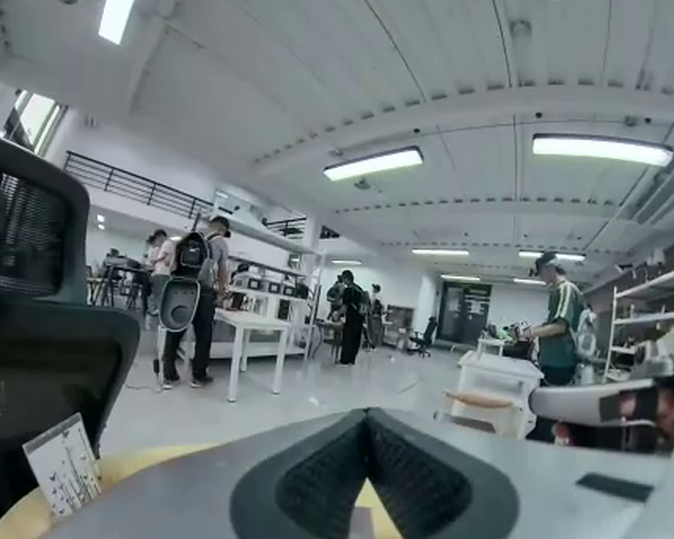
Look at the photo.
Determine whether the surface at (x=421, y=90) is positioned at a distance of less than 1 m from the camera. Yes or no? no
Could you figure out which of the surface at (x=236, y=143) and the surface at (x=299, y=399) is farther away? Reply in plain English. It would be the surface at (x=236, y=143).
I want the one farther from the camera, the surface at (x=505, y=140) or the surface at (x=514, y=167). Reply in plain English. The more distant is the surface at (x=514, y=167).
In three-dimensional space, how far apart are the surface at (x=505, y=140) and the surface at (x=299, y=399)? Reply in plain English. I'd say 3.36 m.
Say the depth of the surface at (x=505, y=179). Reply in plain English. Around 2.51 m.
Find the distance between the surface at (x=349, y=381) and the camera. Reply in plain English. It's about 2.96 m away.
Not the pixel distance, the real one: how far is the surface at (x=505, y=179) from the surface at (x=349, y=381)? Reply in plain English. About 3.32 m apart.
